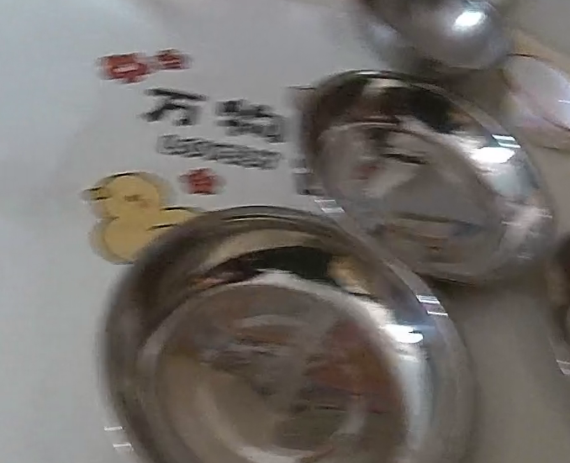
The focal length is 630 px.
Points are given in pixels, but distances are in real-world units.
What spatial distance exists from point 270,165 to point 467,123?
0.141 metres

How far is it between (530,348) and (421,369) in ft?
0.291

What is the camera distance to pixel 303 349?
0.965ft

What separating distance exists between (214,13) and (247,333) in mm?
270

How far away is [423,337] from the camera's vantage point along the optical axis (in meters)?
0.298

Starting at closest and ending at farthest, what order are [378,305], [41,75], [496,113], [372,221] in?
[378,305], [372,221], [41,75], [496,113]

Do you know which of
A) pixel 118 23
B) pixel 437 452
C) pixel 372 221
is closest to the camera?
pixel 437 452

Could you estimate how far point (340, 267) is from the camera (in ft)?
1.011

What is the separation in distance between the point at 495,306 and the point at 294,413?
14.7cm

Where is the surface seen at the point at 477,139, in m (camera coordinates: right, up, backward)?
(0.129, 0.064, -0.404)

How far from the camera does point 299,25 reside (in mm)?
470

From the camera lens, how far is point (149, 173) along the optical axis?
0.343m

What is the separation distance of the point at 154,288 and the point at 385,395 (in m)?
0.119

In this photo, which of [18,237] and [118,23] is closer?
[18,237]

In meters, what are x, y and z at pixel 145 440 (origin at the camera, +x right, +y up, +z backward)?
(-0.054, -0.082, -0.232)

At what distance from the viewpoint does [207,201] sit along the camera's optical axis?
0.341 meters

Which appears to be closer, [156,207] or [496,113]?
[156,207]

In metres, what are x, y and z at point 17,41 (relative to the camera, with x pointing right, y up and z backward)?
(-0.175, 0.134, -0.384)

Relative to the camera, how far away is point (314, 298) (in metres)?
0.309

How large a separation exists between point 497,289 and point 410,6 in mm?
232

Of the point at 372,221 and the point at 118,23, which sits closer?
the point at 372,221

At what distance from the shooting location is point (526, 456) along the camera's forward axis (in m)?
0.297

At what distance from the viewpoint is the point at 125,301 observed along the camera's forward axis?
25.9 cm
